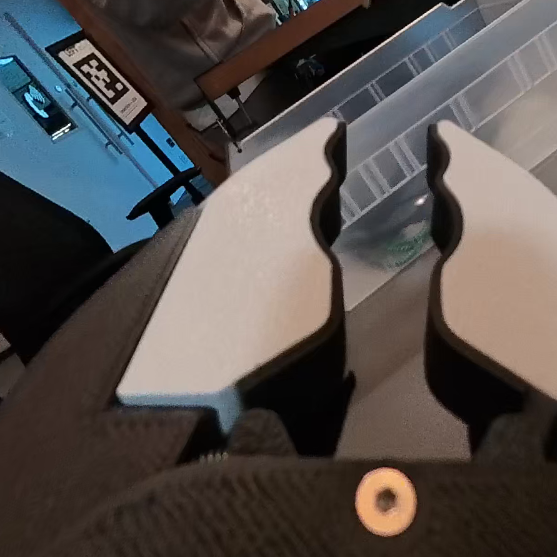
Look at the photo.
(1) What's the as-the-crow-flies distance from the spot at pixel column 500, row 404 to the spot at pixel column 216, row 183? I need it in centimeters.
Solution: About 184.5 centimetres, straight-line.
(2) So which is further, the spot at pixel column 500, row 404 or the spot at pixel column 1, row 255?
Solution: Looks like the spot at pixel column 1, row 255.
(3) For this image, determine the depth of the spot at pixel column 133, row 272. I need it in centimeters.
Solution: About 9.0 centimetres.
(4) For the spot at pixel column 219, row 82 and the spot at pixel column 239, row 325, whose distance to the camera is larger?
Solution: I'd go with the spot at pixel column 219, row 82.
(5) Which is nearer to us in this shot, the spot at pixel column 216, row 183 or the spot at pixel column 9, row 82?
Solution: The spot at pixel column 216, row 183 sits closer.
